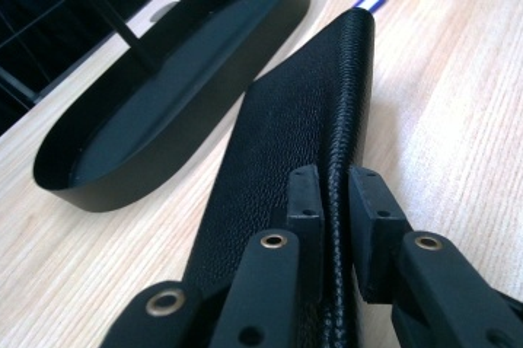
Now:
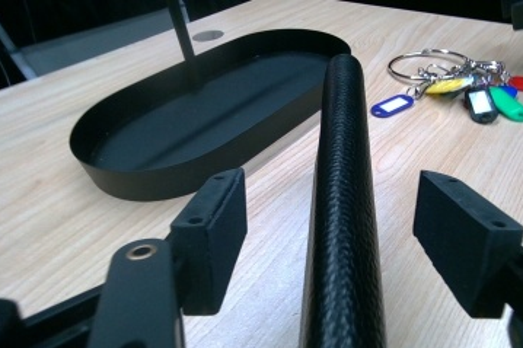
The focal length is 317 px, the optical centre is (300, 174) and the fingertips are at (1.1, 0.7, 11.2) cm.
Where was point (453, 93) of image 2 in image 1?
out of view
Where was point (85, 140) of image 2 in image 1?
[53, 165]
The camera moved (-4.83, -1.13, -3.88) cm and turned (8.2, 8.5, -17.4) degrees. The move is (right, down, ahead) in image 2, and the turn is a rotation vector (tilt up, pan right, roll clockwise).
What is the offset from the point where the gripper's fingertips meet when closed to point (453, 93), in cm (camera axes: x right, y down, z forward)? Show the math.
Match in image 1: out of view, so can't triangulate
Depth ≈ 31.6 cm
Right of the camera ≈ 15.5 cm
Down from the camera ≈ -8.1 cm
Offset = (right, down, depth) - fingertips = (15.5, -8.1, 31.6) - (1.1, 0.7, 11.2) = (14.4, -8.8, 20.4) cm
If I closed now, would that point be between the fingertips? no
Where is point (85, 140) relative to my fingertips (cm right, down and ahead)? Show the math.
Match in image 1: (53, 165)
Lens distortion: small
Without the rotation = (53, 165) rotated by (-8.2, -8.5, 17.4) degrees = (-19, 121)
Parallax in x = -19 - 85 = -104 px
Pixels from centre = -19 - 300 = -319 px
Depth = (focal length * move right - pixels from centre * move ahead) / parallax = (317 * (-4.83) - (-319) * (-3.88)) / (-104) = (-1531.11 - 1237.72) / (-104) = -2768.83 / (-104) = 26.6 cm
Right of the camera ≈ -18.3 cm
Down from the camera ≈ -2.9 cm
Offset = (right, down, depth) - fingertips = (-18.3, -2.9, 26.6) - (1.1, 0.7, 11.2) = (-19.4, -3.6, 15.4) cm
If I closed now, would that point be between the fingertips? no
